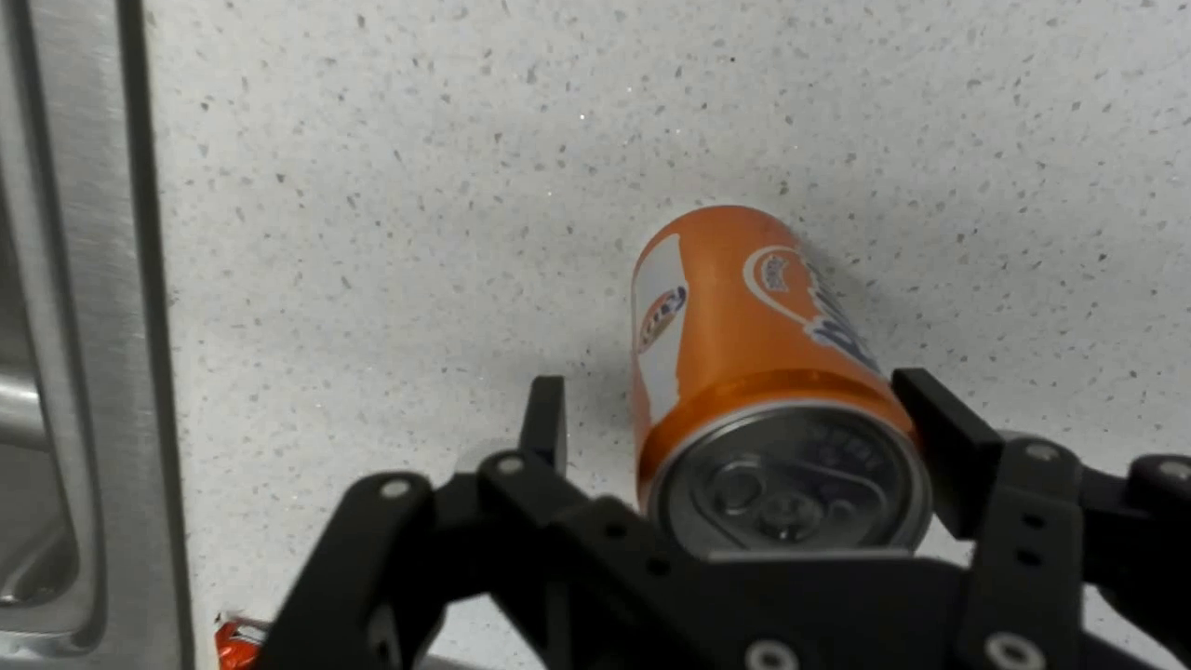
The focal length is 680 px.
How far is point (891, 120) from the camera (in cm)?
19.3
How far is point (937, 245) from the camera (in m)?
0.211
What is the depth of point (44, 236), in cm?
21.6
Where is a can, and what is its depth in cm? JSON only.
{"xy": [779, 463], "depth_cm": 13.2}
